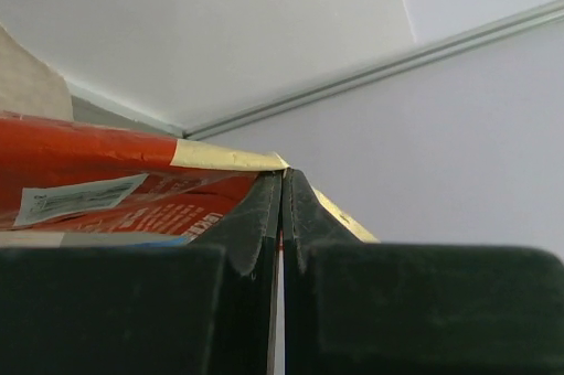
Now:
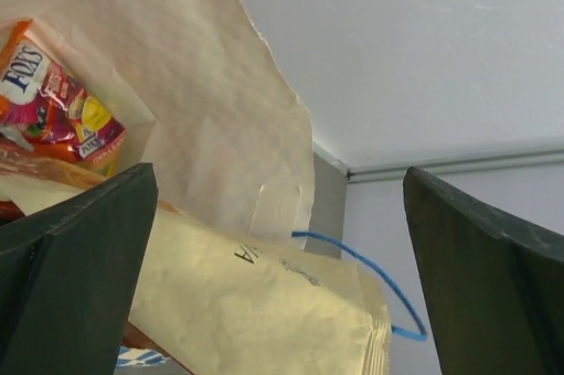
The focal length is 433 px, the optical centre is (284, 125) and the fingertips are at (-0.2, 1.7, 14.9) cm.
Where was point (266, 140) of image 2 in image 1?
[34, 114]
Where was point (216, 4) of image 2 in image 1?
out of view
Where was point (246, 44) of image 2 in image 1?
out of view
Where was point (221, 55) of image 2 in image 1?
out of view
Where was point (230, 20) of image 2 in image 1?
out of view
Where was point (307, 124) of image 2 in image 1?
[64, 88]
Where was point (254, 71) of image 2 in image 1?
[2, 51]
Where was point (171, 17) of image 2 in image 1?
out of view
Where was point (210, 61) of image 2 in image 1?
out of view
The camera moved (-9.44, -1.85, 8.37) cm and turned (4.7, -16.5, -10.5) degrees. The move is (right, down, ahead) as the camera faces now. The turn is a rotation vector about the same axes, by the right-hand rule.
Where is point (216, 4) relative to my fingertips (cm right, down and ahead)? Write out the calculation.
Match in image 1: out of view, so can't triangulate
Estimated depth ≈ 32.6 cm
Right of the camera = (x - centre x) · depth / focal length = (216 - 284) · 32.6 / 433 = -5.1 cm
Down from the camera = (y - centre y) · depth / focal length = (4 - 125) · 32.6 / 433 = -9.1 cm
From the fingertips = (right, down, depth) - fingertips = (-5.1, -9.1, 32.6) - (-0.2, 1.7, 14.9) = (-4.9, -10.8, 17.7) cm
Would closing now pinch that exact spot? no
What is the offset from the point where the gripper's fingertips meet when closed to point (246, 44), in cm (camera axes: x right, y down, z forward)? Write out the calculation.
Match in image 1: out of view, so can't triangulate
Estimated depth ≈ 34.2 cm
Right of the camera = (x - centre x) · depth / focal length = (246 - 284) · 34.2 / 433 = -3.0 cm
Down from the camera = (y - centre y) · depth / focal length = (44 - 125) · 34.2 / 433 = -6.4 cm
From the fingertips = (right, down, depth) - fingertips = (-3.0, -6.4, 34.2) - (-0.2, 1.7, 14.9) = (-2.8, -8.1, 19.3) cm
Would closing now pinch that exact spot? no
